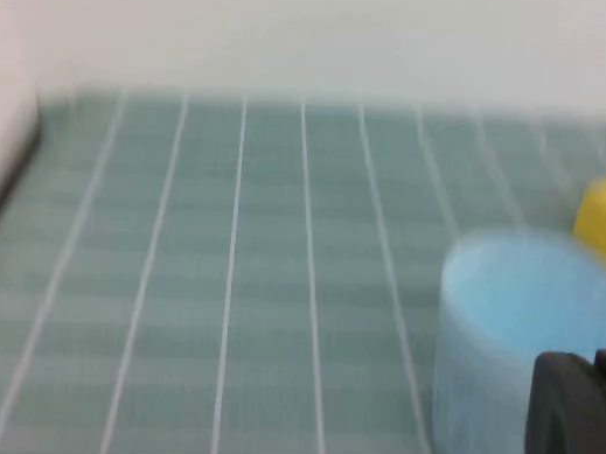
The surface at (320, 297) is how far from the surface at (82, 421) (cm)? 14.4 cm
Let me check the distance from the surface at (361, 447) to the surface at (586, 334). [cm] 11.2 cm
checking depth order, the surface at (320, 297) or the surface at (517, 311) nearer the camera? the surface at (517, 311)
Please report the distance between the lens and the surface at (82, 257). [cm] 41.9 cm
Of the two, the surface at (361, 447) and the surface at (30, 249), which is closest to the camera? the surface at (361, 447)
How far does the surface at (82, 421) lie from the point of view of this shot (cm)? 32.5 cm
